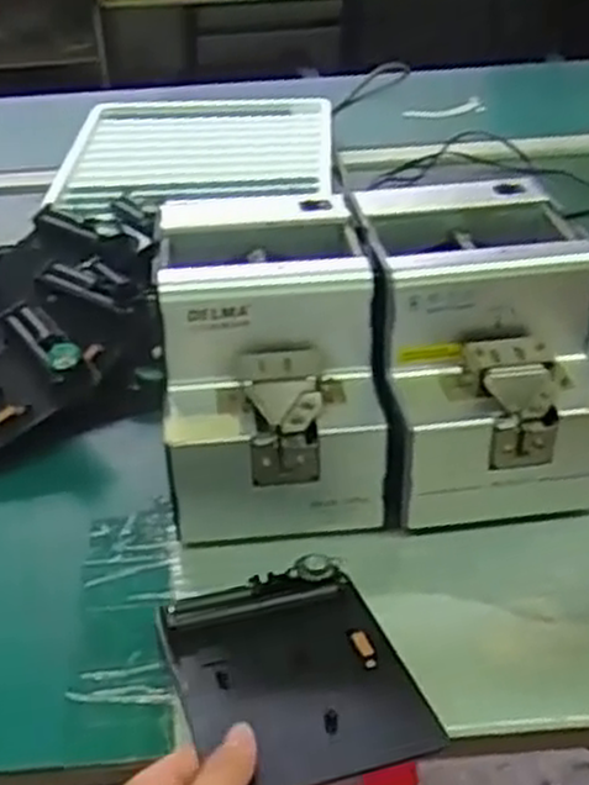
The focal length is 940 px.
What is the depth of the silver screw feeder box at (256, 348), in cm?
58.6
